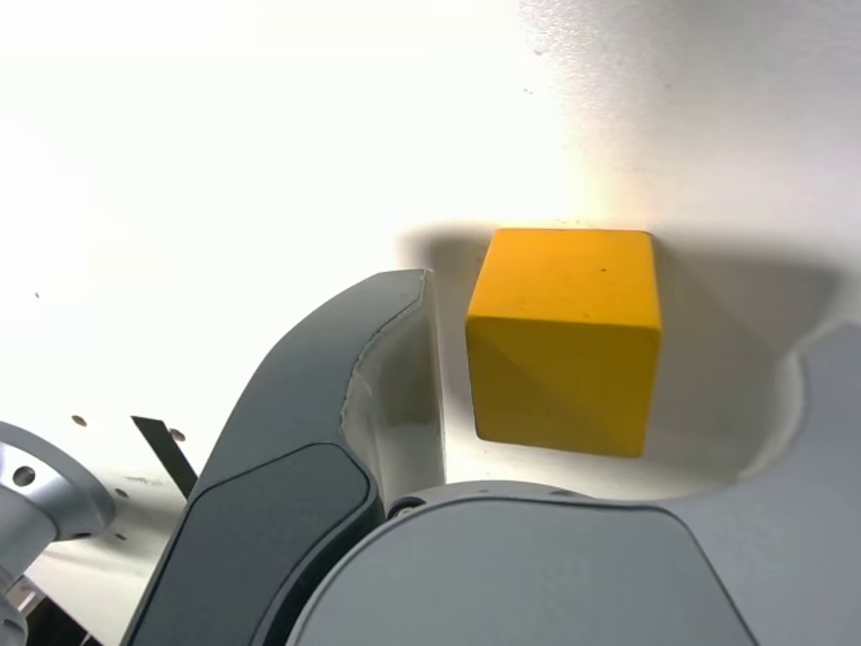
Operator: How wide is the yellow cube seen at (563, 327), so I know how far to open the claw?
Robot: I'd estimate 3.7 cm.
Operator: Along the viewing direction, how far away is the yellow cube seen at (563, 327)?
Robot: It's about 10.2 cm away.
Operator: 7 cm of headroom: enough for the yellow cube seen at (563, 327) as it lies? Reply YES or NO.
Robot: YES
